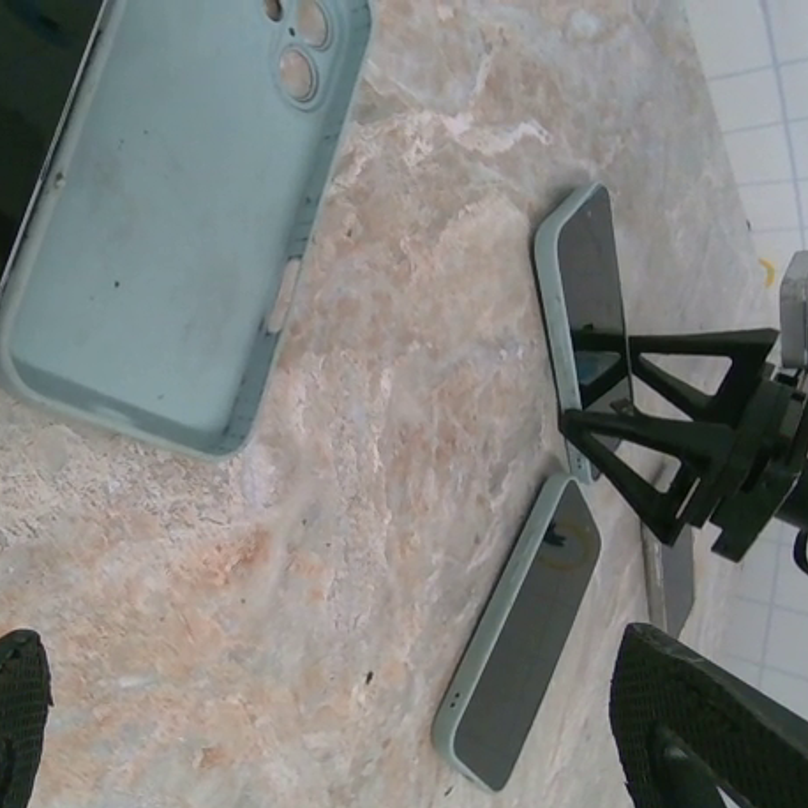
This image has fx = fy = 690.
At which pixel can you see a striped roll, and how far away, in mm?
Not in this picture
